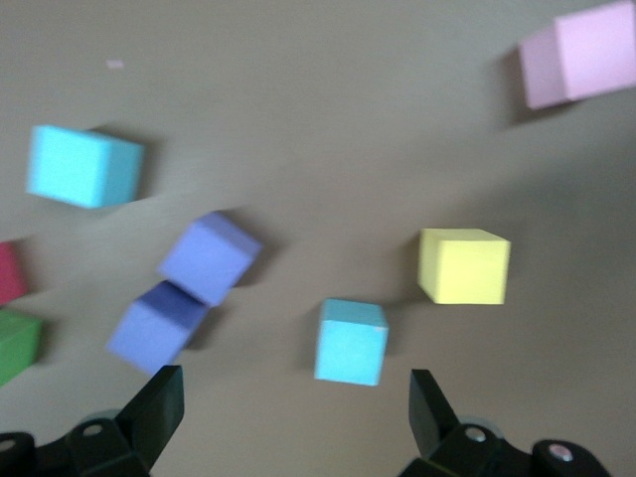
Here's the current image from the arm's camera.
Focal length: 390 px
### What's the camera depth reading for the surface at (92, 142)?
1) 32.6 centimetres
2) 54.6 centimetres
1

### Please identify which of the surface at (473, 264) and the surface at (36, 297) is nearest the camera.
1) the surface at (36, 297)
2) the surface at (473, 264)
2

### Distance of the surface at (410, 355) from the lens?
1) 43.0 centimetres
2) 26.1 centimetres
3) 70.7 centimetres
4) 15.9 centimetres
1

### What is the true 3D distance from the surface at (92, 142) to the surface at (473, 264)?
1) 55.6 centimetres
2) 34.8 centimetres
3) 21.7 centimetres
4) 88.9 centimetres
2

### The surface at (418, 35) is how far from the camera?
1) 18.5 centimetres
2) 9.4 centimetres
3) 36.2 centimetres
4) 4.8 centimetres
3

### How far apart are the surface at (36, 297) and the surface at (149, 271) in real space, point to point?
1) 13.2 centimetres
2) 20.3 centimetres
1

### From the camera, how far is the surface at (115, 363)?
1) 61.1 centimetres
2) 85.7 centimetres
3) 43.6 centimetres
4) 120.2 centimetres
3

